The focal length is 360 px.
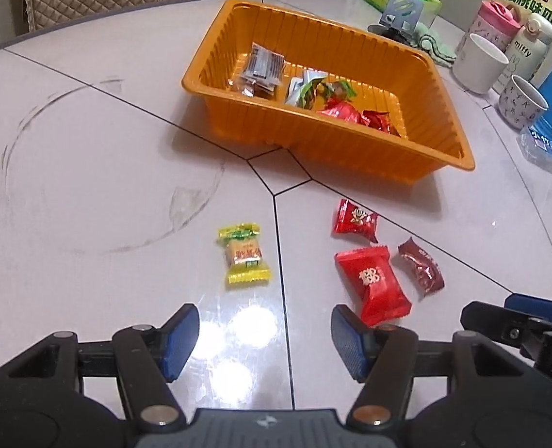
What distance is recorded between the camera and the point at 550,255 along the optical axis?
0.371 metres

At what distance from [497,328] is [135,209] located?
0.890 feet

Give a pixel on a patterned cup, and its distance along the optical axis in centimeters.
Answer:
[522,102], 47.1 centimeters

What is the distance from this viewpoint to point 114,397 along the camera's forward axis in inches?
7.73

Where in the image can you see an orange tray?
(430,144)

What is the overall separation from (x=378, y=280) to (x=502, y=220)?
237 mm

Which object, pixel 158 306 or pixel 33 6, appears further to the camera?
pixel 33 6

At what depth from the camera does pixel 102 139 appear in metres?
0.303

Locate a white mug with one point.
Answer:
[480, 62]

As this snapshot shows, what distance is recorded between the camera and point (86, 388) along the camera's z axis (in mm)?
193

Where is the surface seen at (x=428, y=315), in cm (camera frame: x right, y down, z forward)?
(13.1, 7.8, 28.4)

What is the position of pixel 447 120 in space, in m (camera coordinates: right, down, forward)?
(0.183, -0.110, 0.344)

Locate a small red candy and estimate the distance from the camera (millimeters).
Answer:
(354, 221), 297 millimeters

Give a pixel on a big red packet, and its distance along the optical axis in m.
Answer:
[372,282], 0.258 m

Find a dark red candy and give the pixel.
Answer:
(421, 266)

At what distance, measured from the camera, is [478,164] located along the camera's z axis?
424 millimetres

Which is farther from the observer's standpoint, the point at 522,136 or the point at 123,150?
the point at 522,136

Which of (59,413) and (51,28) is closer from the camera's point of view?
(59,413)

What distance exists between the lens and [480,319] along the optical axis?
0.625ft

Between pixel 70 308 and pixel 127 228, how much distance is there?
7.7cm

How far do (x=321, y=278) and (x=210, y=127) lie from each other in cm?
17.9

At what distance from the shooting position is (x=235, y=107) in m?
0.293

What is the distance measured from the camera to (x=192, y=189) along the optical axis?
0.973 ft
